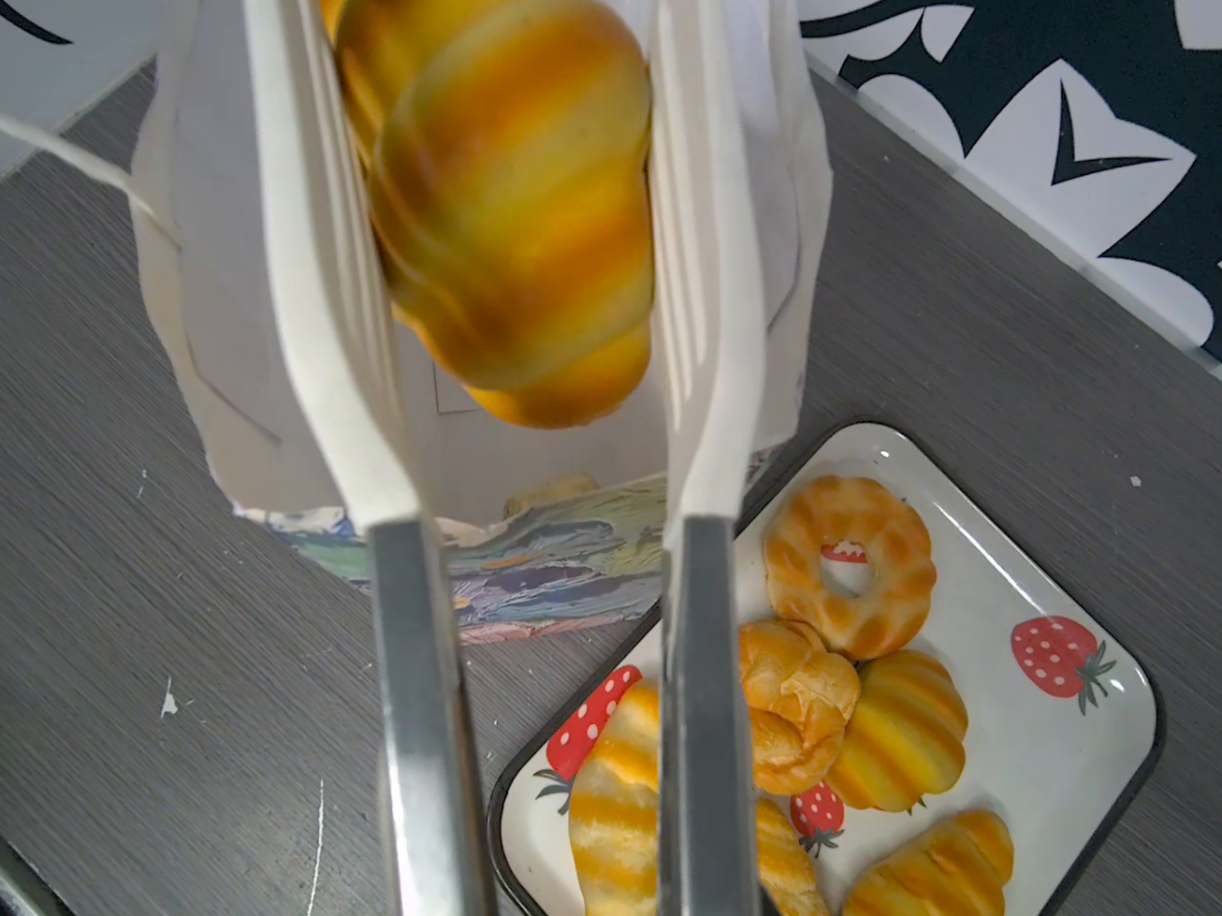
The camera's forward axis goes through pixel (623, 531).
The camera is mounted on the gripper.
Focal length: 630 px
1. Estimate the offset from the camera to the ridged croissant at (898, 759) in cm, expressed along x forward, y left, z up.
(34.3, -16.3, -11.4)
